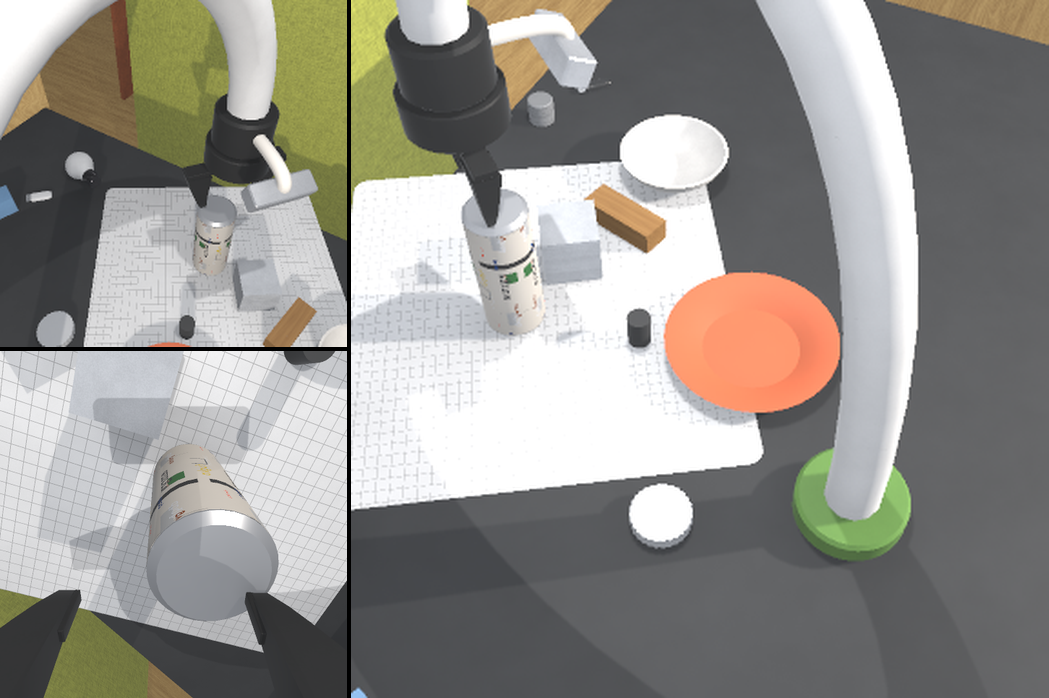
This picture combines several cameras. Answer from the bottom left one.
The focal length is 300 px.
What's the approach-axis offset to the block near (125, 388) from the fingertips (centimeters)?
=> 8.2 centimeters
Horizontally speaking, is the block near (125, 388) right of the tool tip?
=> No
